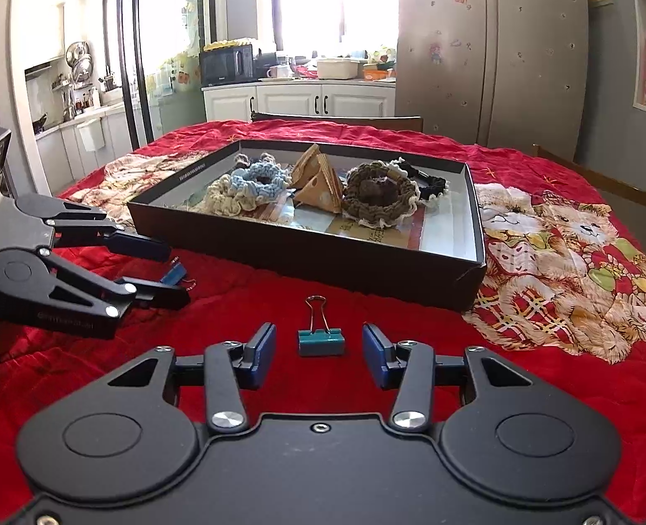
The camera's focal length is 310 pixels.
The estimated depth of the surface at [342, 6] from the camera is 63.4 inches.
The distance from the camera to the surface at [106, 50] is 89.4 inches.
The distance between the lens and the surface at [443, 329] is 7.4 inches.
